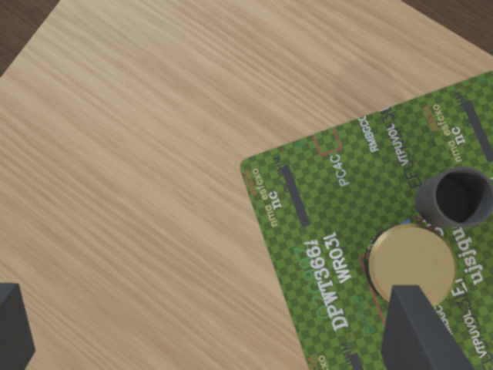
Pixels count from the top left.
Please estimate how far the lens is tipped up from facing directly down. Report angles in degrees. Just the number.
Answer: 9
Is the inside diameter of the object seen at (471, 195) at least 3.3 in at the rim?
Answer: no
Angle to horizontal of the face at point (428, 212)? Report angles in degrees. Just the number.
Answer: 89
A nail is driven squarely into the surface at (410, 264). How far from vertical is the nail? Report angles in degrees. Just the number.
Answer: 0
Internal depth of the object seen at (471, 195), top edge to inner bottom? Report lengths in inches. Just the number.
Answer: 2.1
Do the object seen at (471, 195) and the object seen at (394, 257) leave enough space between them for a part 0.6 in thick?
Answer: no
